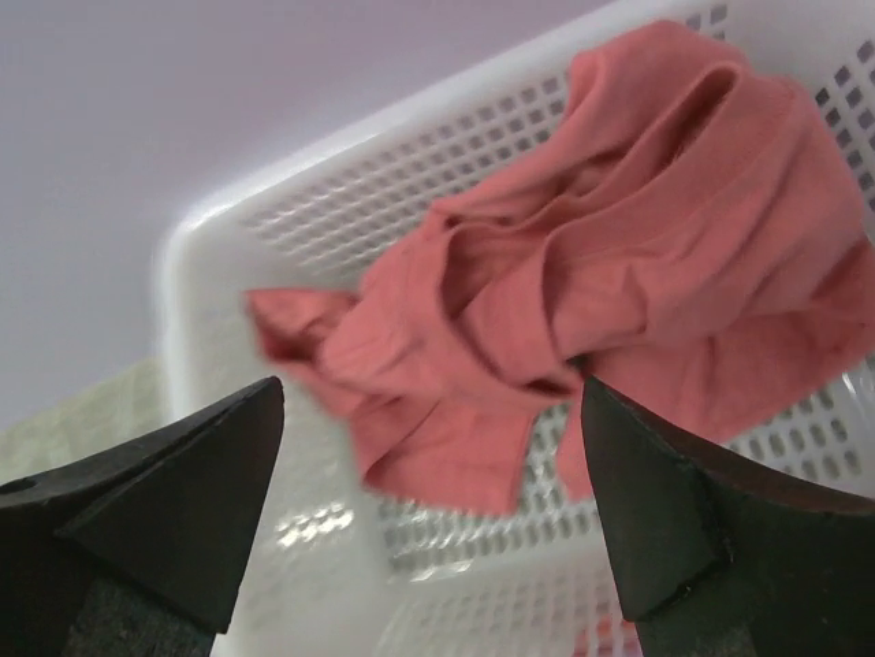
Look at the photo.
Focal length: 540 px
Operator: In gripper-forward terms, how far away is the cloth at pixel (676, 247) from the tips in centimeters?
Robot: 7 cm.
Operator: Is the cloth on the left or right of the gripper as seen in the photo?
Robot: Right.
